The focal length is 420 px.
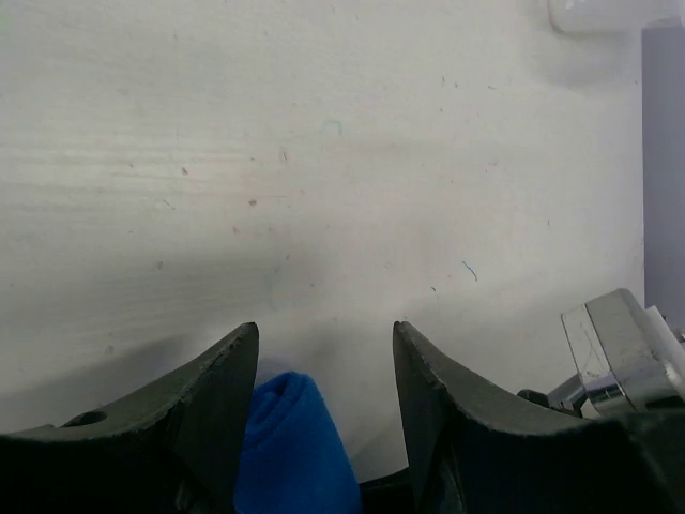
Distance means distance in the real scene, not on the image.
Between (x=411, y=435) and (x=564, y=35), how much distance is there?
44.2 cm

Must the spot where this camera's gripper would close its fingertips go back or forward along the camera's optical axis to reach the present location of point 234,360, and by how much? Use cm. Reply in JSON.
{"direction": "back", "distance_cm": 3.4}

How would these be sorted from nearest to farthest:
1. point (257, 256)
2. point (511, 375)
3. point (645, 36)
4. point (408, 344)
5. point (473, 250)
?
point (408, 344)
point (257, 256)
point (473, 250)
point (511, 375)
point (645, 36)

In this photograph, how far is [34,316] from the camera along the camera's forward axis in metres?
0.140

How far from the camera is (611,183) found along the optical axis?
49.7cm

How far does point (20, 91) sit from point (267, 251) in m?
0.106

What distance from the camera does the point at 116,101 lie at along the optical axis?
6.12 inches

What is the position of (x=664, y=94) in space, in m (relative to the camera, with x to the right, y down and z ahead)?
(0.454, -0.239, 0.595)

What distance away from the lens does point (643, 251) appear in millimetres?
641

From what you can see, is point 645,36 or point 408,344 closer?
point 408,344

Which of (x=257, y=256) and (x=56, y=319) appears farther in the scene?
(x=257, y=256)

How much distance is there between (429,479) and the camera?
9.0 cm

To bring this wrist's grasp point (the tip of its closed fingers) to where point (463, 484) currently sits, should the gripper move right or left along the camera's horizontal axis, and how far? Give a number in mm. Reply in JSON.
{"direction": "right", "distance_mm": 26}

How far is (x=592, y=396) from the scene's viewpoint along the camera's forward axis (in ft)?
0.381

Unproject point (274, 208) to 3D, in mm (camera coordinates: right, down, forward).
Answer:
(-36, -25, 200)

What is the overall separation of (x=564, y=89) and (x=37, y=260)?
1.472 ft

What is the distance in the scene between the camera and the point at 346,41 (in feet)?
0.746

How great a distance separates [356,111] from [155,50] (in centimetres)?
10.6

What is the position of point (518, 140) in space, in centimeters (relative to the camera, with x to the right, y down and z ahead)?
(14.3, -10.1, 35.0)

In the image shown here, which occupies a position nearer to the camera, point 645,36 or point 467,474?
point 467,474

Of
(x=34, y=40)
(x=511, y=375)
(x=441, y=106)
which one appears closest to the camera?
(x=34, y=40)

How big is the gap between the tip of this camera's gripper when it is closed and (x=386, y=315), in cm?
10.8

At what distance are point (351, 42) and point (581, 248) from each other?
342 mm

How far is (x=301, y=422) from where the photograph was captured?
0.172 meters

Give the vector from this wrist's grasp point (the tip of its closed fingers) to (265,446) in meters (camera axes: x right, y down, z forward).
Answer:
(-0.024, 0.047, 0.012)

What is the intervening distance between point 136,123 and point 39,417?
11.1 cm

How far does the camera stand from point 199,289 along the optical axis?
17.7 centimetres
